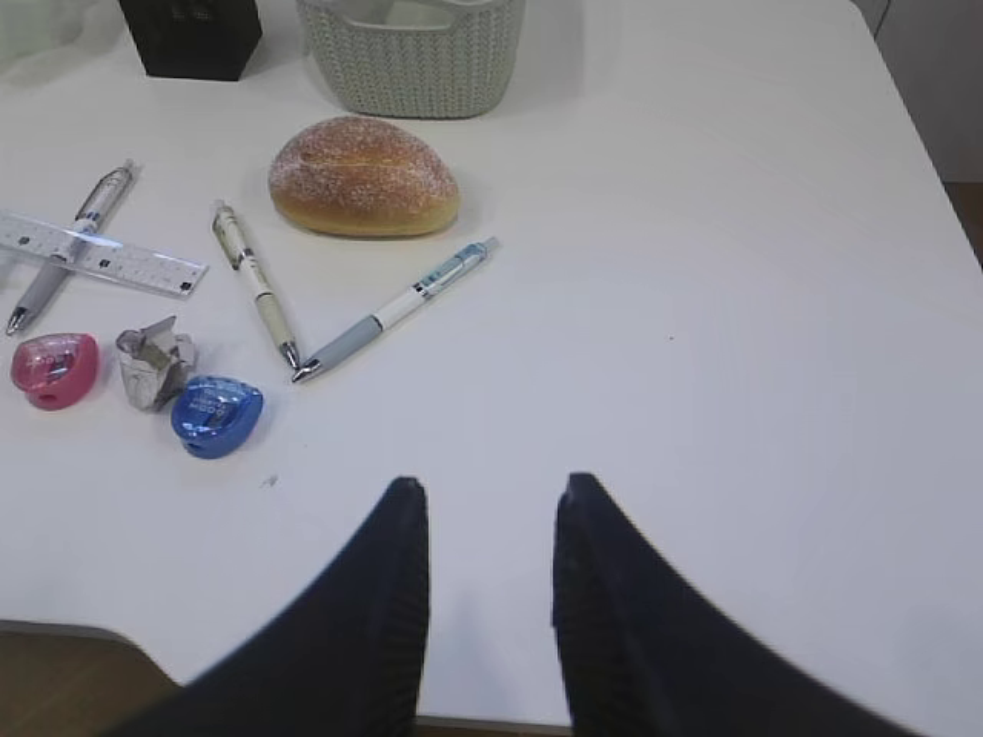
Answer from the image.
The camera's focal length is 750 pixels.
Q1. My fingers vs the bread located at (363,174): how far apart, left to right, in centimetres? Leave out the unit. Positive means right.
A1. -6.3

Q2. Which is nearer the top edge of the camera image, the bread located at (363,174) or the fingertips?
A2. the bread located at (363,174)

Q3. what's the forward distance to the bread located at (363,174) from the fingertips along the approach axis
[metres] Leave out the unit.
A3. 0.324

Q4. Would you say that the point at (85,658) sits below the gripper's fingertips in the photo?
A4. yes

